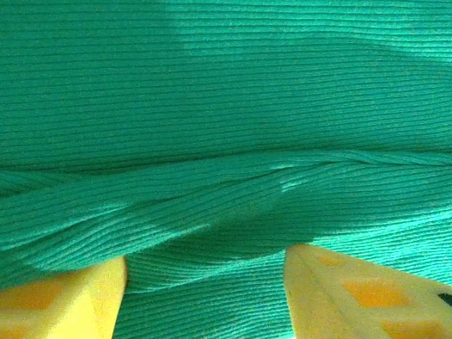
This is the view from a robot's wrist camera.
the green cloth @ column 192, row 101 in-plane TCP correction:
left by 2 millimeters; up by 43 millimeters
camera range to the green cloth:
81 millimeters
